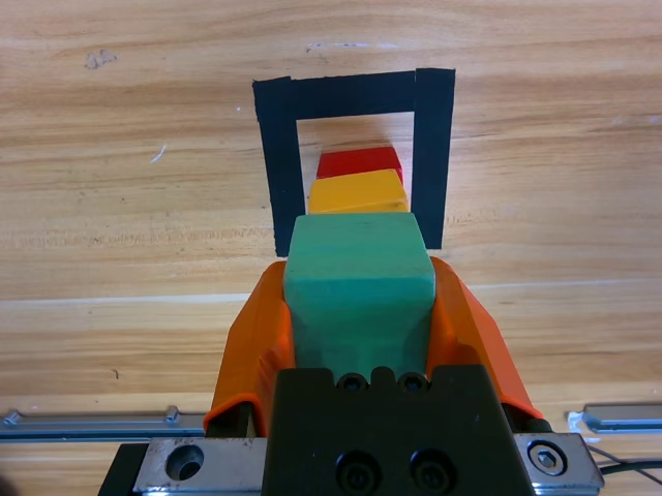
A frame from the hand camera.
**Question:** Along the viewing direction, how far away is the surface at (218,224)?
1. 0.25 m
2. 0.41 m
3. 0.09 m
4. 0.15 m
**Answer:** 1.

**Question:** What's the depth of the surface at (67,249) in this frame?
1. 0.54 m
2. 0.26 m
**Answer:** 2.

**Question:** What depth does the camera see the surface at (641,332) at?
1. 0.06 m
2. 0.28 m
3. 0.03 m
4. 0.13 m
**Answer:** 2.

**Question:** Would you say the surface at (77,381) or the surface at (299,293) is farther from the camera?
1. the surface at (77,381)
2. the surface at (299,293)
**Answer:** 1.

**Question:** How far off is the surface at (222,468) from whoever took this picture?
1. 0.07 m
2. 0.12 m
3. 0.04 m
4. 0.19 m
**Answer:** 1.

**Question:** Depth to the surface at (472,155), please.
1. 0.12 m
2. 0.22 m
3. 0.41 m
4. 0.07 m
**Answer:** 2.

**Question:** I'm wondering how far the surface at (77,381) is from the surface at (222,468).
1. 0.19 m
2. 0.31 m
**Answer:** 2.

